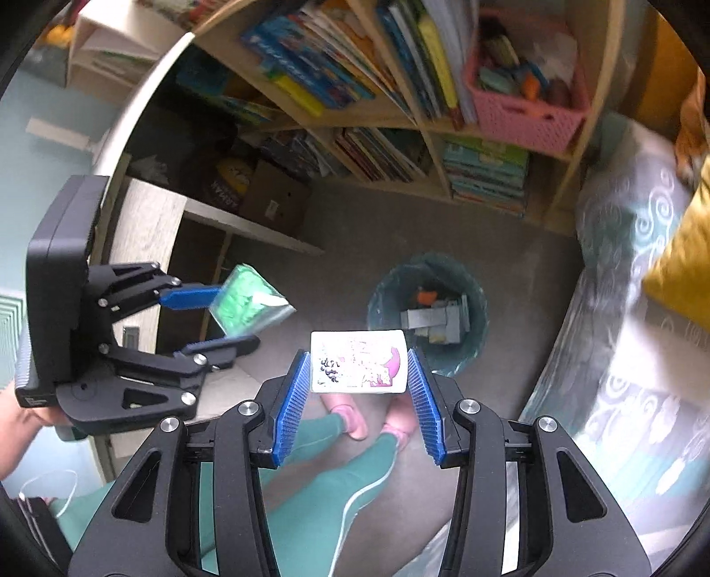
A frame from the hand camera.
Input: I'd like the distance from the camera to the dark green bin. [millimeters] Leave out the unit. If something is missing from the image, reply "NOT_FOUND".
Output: 694
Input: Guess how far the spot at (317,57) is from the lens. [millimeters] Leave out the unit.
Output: 372
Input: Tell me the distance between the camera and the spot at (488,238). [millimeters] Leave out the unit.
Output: 726
